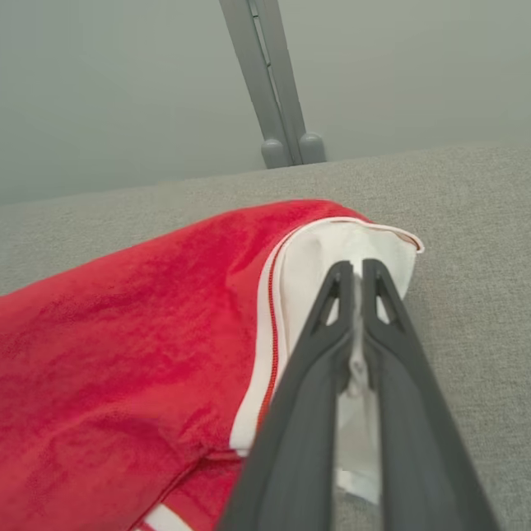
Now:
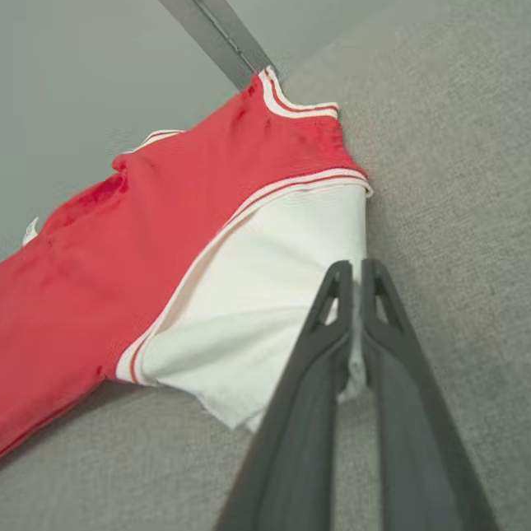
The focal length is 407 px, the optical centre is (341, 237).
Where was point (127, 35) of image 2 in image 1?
[179, 39]
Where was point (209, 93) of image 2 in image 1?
[230, 122]
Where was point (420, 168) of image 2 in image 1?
[475, 355]
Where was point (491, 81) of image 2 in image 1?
out of view
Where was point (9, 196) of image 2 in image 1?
out of view
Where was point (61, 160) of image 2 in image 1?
[45, 116]
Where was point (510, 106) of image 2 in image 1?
out of view
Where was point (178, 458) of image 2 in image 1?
out of view
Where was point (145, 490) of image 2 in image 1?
out of view
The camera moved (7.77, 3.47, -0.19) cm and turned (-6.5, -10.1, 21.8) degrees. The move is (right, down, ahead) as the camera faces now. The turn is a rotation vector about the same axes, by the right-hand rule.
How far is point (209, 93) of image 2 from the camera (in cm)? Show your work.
Match in image 1: (230, 122)
Lens distortion: small
With the camera's turn undone = (230, 122) rotated by (6.5, 10.1, -21.8) degrees = (258, 114)
Shift in x = 258 − 209 = 49 px
Pixels from centre = 258 − 341 = -83 px
Depth = (focal length × move right − pixels from centre × move ahead) / shift = (407 × 7.77 − (-83) × (-0.19)) / 49 = (3162.39 − 15.77) / 49 = 3146.62 / 49 = 64.2 cm
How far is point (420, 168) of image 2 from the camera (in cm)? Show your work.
Match in image 1: (475, 355)
Lens distortion: small
With the camera's turn undone = (475, 355) rotated by (6.5, 10.1, -21.8) degrees = (584, 240)
Shift in x = 584 − 420 = 164 px
Pixels from centre = 584 − 341 = 243 px
Depth = (focal length × move right − pixels from centre × move ahead) / shift = (407 × 7.77 − 243 × (-0.19)) / 164 = (3162.39 − (-46.17)) / 164 = 3208.56 / 164 = 19.6 cm
